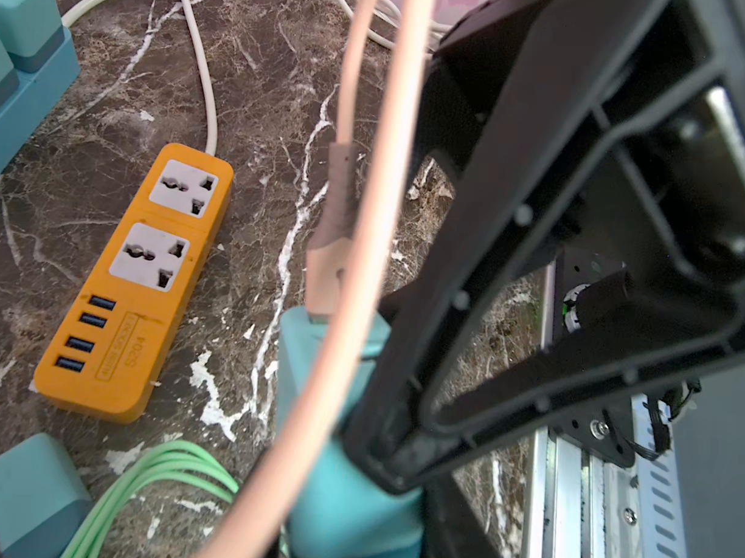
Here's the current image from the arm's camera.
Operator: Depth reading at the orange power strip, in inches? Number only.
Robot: 8.7
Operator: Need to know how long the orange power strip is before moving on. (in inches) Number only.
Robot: 6.2
